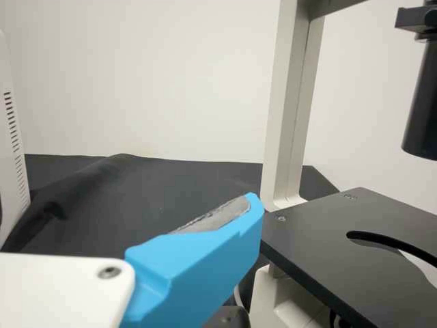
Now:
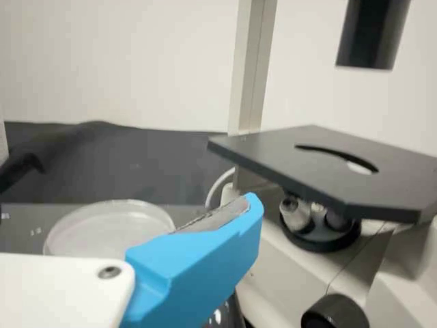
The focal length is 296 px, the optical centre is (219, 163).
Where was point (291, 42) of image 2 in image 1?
[320, 72]
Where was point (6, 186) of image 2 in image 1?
[25, 241]
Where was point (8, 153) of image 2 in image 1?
[30, 199]
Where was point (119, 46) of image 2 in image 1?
[143, 81]
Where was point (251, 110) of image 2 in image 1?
[288, 174]
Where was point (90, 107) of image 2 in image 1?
[115, 141]
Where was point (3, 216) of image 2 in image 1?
out of view
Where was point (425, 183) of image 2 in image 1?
out of view
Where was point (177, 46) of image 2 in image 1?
[201, 79]
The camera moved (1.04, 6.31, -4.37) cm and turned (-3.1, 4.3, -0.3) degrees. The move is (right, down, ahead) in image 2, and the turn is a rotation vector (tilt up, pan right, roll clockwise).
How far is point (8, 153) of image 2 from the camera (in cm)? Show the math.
In image 1: (30, 199)
Lens distortion: small
With the camera's turn undone = (30, 199) rotated by (3.1, -4.3, 0.3) degrees = (-2, 183)
Parallax in y = 183 - 153 = 30 px
Pixels from centre = 183 - 163 = 20 px
Depth = (focal length × move down - pixels from centre × move ahead) / parallax = (296 × 6.31 - 20 × (-4.37)) / 30 = (1867.76 - (-87.4)) / 30 = 1955.16 / 30 = 65.2 cm
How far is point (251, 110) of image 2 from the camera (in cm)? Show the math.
In image 1: (288, 174)
Lens distortion: small
With the camera's turn undone = (288, 174) rotated by (3.1, -4.3, 0.3) degrees = (265, 158)
Parallax in y = 158 - 110 = 48 px
Pixels from centre = 158 - 163 = -5 px
Depth = (focal length × move down - pixels from centre × move ahead) / parallax = (296 × 6.31 - (-5) × (-4.37)) / 48 = (1867.76 - 21.85) / 48 = 1845.91 / 48 = 38.5 cm
